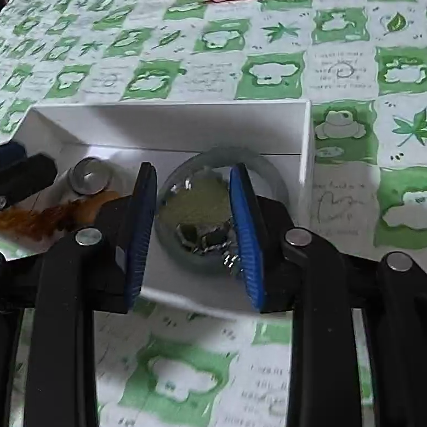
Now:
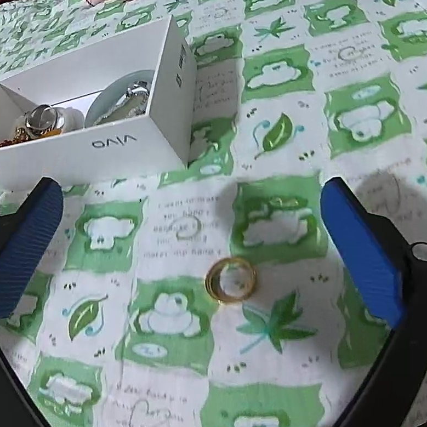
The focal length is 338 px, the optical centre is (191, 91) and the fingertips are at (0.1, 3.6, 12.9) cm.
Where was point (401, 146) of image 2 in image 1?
out of view
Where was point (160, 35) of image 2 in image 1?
[296, 123]
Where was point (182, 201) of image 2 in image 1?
[283, 371]
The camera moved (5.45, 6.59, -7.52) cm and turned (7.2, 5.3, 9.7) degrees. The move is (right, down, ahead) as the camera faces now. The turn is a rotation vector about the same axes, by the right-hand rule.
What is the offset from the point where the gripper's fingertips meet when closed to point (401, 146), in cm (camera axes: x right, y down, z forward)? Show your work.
Match in image 1: out of view, so can't triangulate
Depth by eye ≈ 13.4 cm
Right of the camera ≈ 9.8 cm
Down from the camera ≈ 2.6 cm
Offset = (right, down, depth) − fingertips = (9.8, 2.6, 13.4) − (0.1, 3.6, 12.9) = (9.7, -1.0, 0.5) cm
Between the fingers? no
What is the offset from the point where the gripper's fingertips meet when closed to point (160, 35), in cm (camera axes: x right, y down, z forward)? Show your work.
Match in image 1: (296, 123)
Lens distortion: small
With the camera's turn undone = (296, 123) rotated by (-7.2, -5.3, -9.7) degrees = (272, 150)
Disparity in y = 150 − 35 = 115 px
Pixels from centre = 150 − 91 = 59 px
Depth = (focal length × move down − pixels from centre × move ahead) / disparity = (338 × 6.59 − 59 × (-7.52)) / 115 = (2227.42 − (-443.68)) / 115 = 2671.1 / 115 = 23.2 cm
Right of the camera = (x − centre x) × depth / focal length = (160 − 191) × 23.2 / 338 = -2.1 cm
Down from the camera = (y − centre y) × depth / focal length = (35 − 91) × 23.2 / 338 = -3.8 cm
Offset = (right, down, depth) − fingertips = (-2.1, -3.8, 23.2) − (0.1, 3.6, 12.9) = (-2.2, -7.4, 10.3) cm
Between the fingers? no
